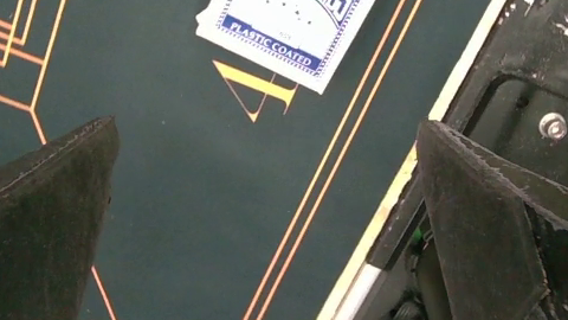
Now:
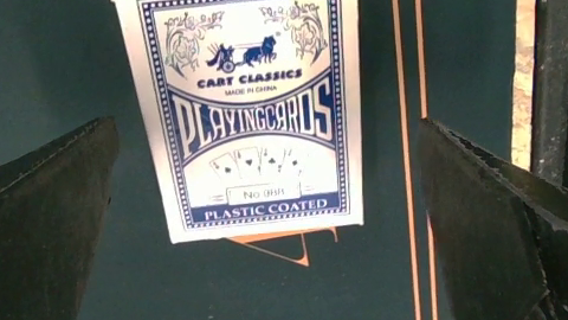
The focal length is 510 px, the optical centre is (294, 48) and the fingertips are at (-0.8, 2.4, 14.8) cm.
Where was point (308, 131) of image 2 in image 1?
[330, 7]
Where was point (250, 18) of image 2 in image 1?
out of view
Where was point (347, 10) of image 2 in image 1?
out of view
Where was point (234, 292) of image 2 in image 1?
[193, 111]
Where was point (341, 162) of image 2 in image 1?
[335, 40]
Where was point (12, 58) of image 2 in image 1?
out of view
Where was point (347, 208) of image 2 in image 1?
[319, 75]
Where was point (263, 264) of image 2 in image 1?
[226, 102]
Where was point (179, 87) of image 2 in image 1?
out of view
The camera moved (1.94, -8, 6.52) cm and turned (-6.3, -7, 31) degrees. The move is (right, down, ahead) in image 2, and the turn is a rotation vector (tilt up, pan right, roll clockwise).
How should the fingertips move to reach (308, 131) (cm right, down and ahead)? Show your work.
Same point in image 1: (330, 7)
Lens distortion: small
With the camera's turn undone = (330, 7) rotated by (6.3, 7, -31) degrees = (349, -78)
Shift in y = -78 - 131 = -209 px
Pixels from centre = -78 - 48 = -126 px
Depth = (focal length · move down - pixels from centre · move ahead) / shift = (510 · (-8) - (-126) · 6.52) / (-209) = (-4080 - (-821.52)) / (-209) = -3258.48 / (-209) = 15.6 cm
Right of the camera = (x - centre x) · depth / focal length = (308 - 294) · 15.6 / 510 = 0.4 cm
Down from the camera = (y - centre y) · depth / focal length = (131 - 48) · 15.6 / 510 = 2.5 cm
From the fingertips = (right, down, depth) - fingertips = (0.4, 2.5, 15.6) - (-0.8, 2.4, 14.8) = (1.2, 0.1, 0.8) cm
Would the fingertips close on that exact spot? yes
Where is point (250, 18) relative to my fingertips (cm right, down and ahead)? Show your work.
Same point in image 1: out of view, so can't triangulate
Depth ≈ 14.0 cm
Right of the camera = (x - centre x) · depth / focal length = (250 - 294) · 14.0 / 510 = -1.2 cm
Down from the camera = (y - centre y) · depth / focal length = (18 - 48) · 14.0 / 510 = -0.8 cm
From the fingertips = (right, down, depth) - fingertips = (-1.2, -0.8, 14.0) - (-0.8, 2.4, 14.8) = (-0.4, -3.2, -0.8) cm
Would the fingertips close on that exact spot? no
